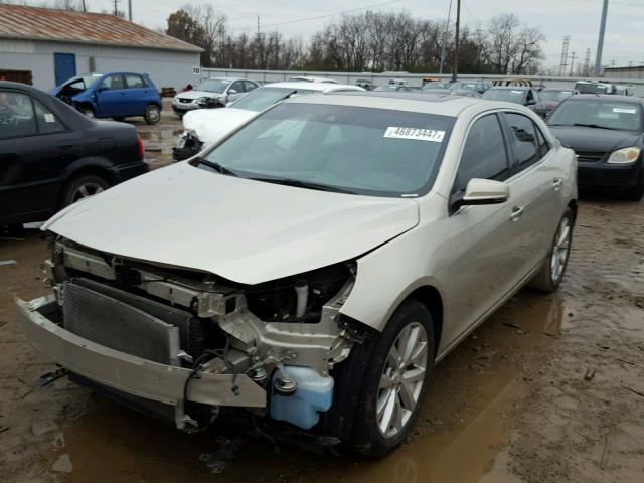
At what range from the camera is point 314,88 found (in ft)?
37.4

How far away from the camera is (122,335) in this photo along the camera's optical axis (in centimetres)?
271

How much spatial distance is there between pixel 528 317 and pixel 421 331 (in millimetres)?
2352

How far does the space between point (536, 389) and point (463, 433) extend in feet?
2.66

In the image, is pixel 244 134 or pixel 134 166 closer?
pixel 244 134

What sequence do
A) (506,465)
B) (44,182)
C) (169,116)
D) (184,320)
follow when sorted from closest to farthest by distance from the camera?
(184,320)
(506,465)
(44,182)
(169,116)

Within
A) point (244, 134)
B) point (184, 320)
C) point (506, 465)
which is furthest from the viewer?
point (244, 134)

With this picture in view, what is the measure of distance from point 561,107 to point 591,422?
9246mm

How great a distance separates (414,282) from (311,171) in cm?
112

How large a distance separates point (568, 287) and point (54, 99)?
5.63 meters

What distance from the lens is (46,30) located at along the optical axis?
32.6 metres

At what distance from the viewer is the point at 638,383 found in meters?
3.98

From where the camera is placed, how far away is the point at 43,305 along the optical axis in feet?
10.2

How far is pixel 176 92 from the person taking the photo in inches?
1569

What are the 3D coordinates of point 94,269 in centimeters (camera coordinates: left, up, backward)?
(109, -13, -288)

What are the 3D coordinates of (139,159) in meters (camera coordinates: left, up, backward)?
(2.15, 0.97, -7.12)

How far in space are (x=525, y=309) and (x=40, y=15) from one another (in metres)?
37.1

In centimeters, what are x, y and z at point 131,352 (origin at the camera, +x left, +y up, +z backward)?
(85, -49, -268)

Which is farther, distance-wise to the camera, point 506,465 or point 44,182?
point 44,182

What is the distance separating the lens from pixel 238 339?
2.53 metres

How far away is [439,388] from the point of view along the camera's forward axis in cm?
375

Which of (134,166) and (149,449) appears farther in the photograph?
(134,166)

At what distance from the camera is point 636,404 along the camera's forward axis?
12.2 ft
